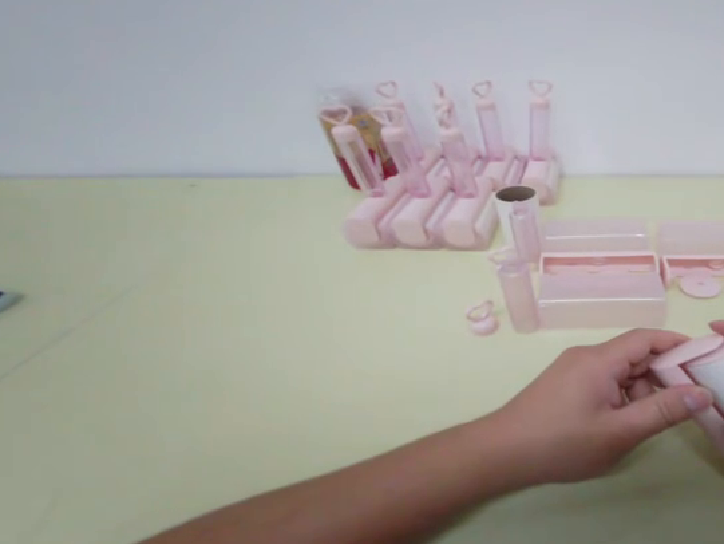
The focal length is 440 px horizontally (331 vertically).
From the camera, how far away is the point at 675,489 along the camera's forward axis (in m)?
0.235

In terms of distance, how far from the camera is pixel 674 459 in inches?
9.58

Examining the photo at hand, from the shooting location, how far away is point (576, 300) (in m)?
0.353

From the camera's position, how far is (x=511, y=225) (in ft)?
1.313

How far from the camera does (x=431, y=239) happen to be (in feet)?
1.693

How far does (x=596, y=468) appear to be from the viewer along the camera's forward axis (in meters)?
0.212

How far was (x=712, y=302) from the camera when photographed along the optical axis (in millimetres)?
317

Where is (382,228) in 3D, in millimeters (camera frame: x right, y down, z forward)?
(19, -63, 531)

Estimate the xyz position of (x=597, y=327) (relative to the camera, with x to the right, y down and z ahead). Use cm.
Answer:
(18.9, 7.0, 35.0)

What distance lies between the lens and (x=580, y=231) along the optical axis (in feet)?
1.385

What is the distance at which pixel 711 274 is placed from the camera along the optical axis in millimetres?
335
